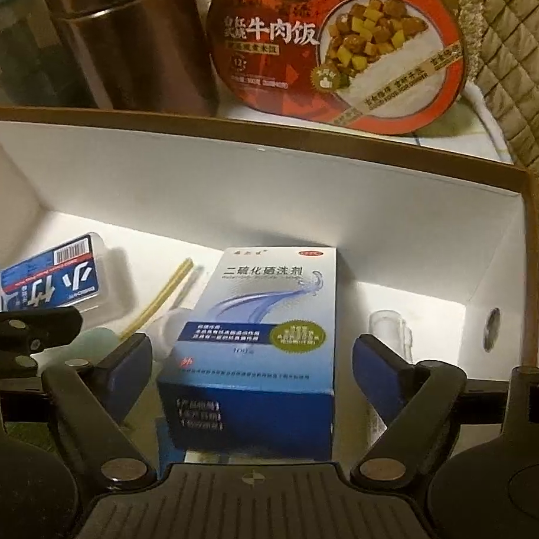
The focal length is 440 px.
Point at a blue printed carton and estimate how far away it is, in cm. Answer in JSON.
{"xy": [245, 381], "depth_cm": 15.1}
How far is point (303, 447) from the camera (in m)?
0.154
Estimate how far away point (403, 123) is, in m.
0.321
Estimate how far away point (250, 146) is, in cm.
20.2
